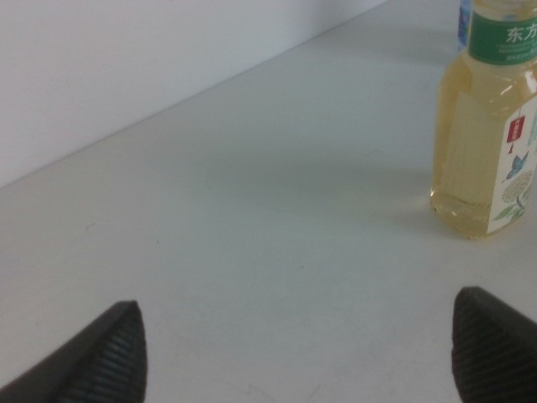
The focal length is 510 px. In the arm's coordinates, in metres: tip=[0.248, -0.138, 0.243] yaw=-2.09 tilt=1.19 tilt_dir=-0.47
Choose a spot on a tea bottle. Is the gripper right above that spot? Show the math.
Tea bottle: at (493, 128)
Going straight down, the gripper lands: below the image
Offset right in the image ≈ 0.107 m
Offset up in the image ≈ 0.179 m
Image right, in the arm's axes = (cos(yaw), sin(yaw)) = (cos(-2.09), sin(-2.09)) = (-0.496, -0.868)
Image up, in the arm's axes = (-sin(yaw), cos(yaw)) = (0.868, -0.496)
Move = offset right × image right + offset up × image up = 0.107 × (-0.496, -0.868) + 0.179 × (0.868, -0.496) = (0.102, -0.182) m
New position = tip + move = (0.248, -0.138) + (0.102, -0.182) = (0.350, -0.320) m
Length of the move = √(0.102² + (-0.182)²) = 0.209 m
Lined up (within 0.02 m)? 0.209 ≥ 0.02, so no
